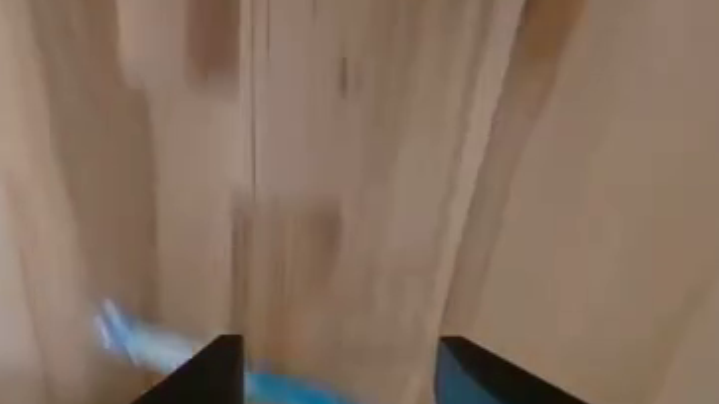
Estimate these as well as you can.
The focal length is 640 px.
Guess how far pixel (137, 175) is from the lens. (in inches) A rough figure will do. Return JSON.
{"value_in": 10}
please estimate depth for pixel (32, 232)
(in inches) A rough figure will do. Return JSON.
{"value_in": 10}
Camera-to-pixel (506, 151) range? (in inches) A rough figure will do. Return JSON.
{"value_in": 9}
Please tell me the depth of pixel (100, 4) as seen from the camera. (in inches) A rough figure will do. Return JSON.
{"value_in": 9}
